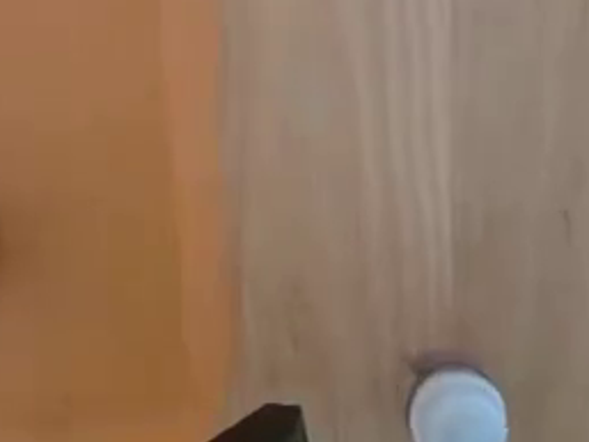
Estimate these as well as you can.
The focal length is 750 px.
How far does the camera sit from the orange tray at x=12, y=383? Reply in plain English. The camera is 160 mm from the orange tray at x=12, y=383.
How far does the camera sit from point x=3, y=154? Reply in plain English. The camera is 164 mm from point x=3, y=154.
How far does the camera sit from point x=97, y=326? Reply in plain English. The camera is 160 mm from point x=97, y=326.
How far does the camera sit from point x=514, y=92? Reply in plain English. The camera is 157 mm from point x=514, y=92.
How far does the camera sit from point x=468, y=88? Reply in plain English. The camera is 158 mm from point x=468, y=88.
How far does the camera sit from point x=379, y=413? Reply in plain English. The camera is 154 mm from point x=379, y=413.
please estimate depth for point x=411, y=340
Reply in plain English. 155 mm, roughly.
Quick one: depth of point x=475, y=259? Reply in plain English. I'd estimate 155 mm.
